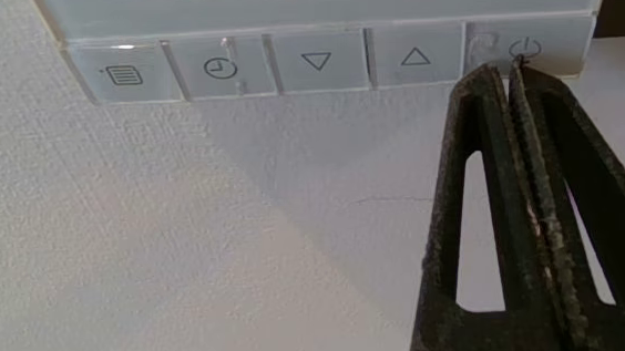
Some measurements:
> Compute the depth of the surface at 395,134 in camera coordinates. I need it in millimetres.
154 mm
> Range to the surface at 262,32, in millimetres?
105 mm
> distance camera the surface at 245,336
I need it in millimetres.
247 mm
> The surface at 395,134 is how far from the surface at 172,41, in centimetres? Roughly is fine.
6 cm
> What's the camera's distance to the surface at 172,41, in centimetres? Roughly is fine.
11 cm
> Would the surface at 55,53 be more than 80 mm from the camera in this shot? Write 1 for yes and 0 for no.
1
